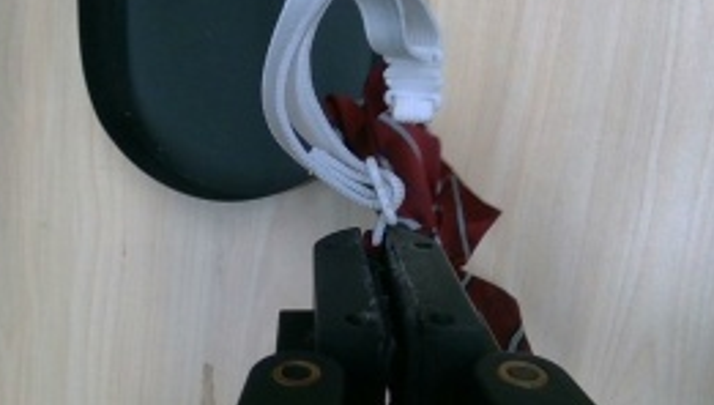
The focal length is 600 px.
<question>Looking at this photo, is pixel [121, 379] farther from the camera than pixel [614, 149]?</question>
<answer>Yes.</answer>
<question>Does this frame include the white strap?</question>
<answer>Yes.</answer>
